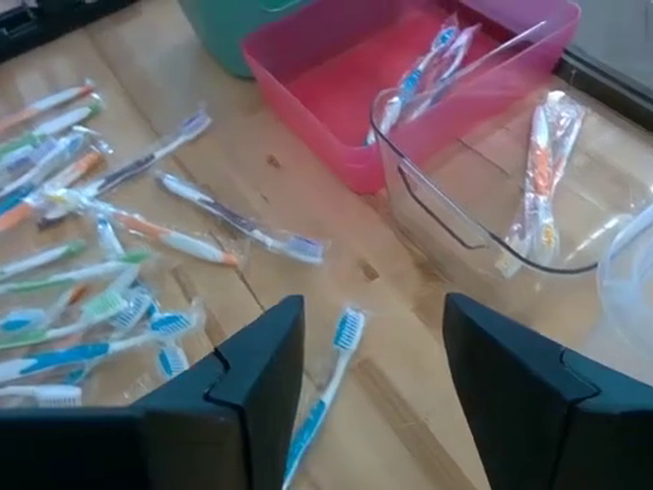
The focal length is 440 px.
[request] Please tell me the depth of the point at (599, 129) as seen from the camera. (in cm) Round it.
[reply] 38 cm
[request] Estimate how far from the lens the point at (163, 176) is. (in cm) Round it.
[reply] 41 cm
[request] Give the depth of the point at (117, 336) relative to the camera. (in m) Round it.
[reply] 0.33 m
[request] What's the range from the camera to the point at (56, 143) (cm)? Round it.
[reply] 43 cm
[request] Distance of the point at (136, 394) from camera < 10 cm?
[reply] no
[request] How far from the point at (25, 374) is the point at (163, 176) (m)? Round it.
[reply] 0.19 m
